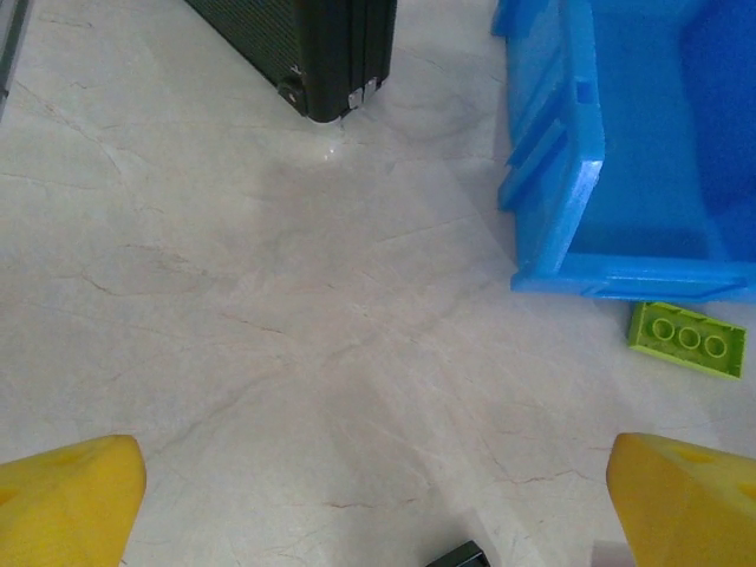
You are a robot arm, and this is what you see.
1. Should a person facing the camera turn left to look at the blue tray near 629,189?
yes
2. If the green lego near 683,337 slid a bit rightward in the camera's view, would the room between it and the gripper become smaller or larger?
larger
